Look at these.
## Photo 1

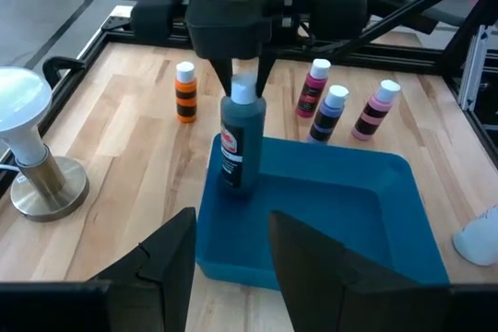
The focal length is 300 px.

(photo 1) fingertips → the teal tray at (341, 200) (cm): 36
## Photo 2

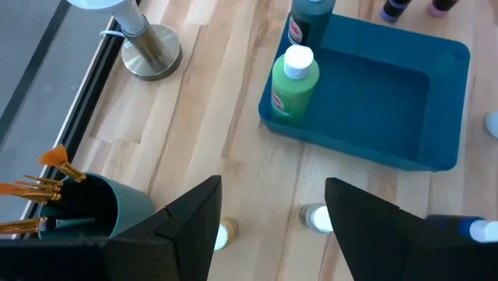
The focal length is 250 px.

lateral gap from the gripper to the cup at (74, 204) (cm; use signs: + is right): -21
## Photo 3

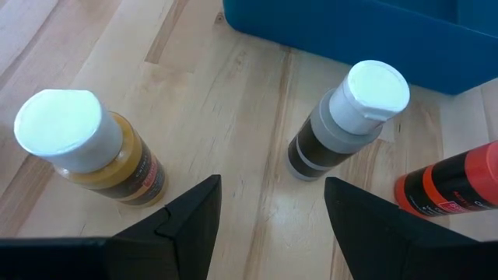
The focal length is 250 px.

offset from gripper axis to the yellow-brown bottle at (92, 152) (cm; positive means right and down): (-7, -2)
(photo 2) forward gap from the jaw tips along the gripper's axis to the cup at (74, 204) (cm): 14
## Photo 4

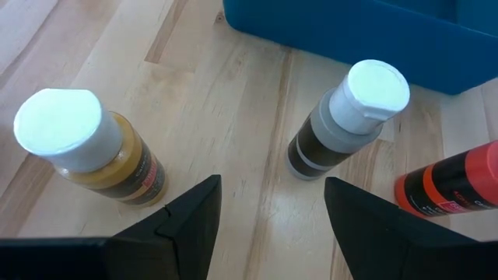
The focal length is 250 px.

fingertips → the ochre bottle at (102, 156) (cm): 7
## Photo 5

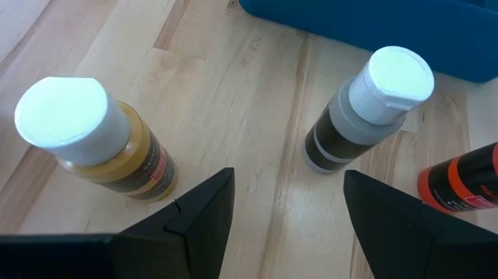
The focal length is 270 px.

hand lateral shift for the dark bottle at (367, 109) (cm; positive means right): +3
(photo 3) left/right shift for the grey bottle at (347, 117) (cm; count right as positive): +3
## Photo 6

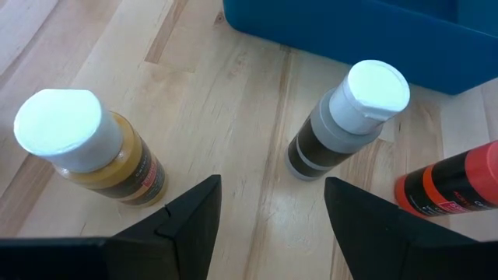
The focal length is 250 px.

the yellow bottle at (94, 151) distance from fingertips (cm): 7
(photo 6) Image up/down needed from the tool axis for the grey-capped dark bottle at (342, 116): up
